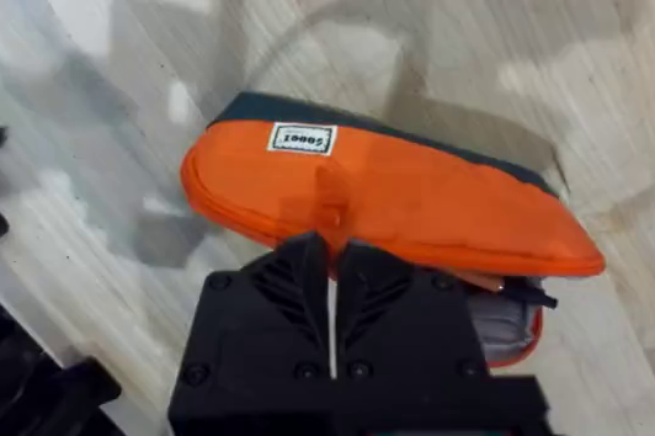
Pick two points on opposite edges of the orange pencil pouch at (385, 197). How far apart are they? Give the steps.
Actual span ~ 22.5 cm
Edge pixels: (190, 149), (601, 252)
Span in the image = sqrt((601 - 190)**2 + (252 - 149)**2) = 424 px
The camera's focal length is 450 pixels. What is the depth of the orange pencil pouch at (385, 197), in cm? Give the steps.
Depth = focal length * actual span / span in the image = 450 * 22.5 / 424 = 23.9 cm
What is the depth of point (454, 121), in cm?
27.8
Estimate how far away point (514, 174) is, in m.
0.27
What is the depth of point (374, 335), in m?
0.11
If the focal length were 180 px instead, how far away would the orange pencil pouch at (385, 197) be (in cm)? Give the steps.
Depth = focal length * actual span / span in the image = 180 * 22.5 / 424 = 9.6 cm
